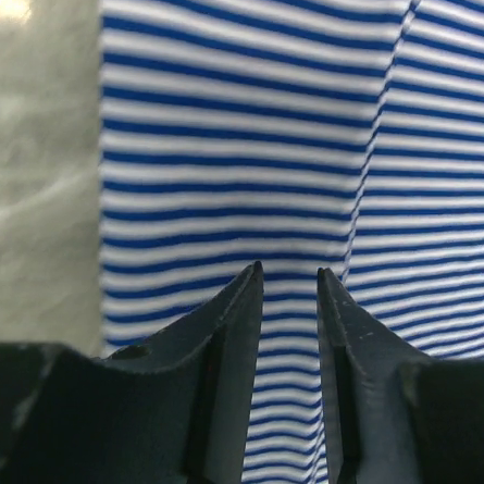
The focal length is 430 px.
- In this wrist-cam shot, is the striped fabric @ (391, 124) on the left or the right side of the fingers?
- Right
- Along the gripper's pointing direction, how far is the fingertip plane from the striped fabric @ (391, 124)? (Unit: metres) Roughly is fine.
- 0.08 metres
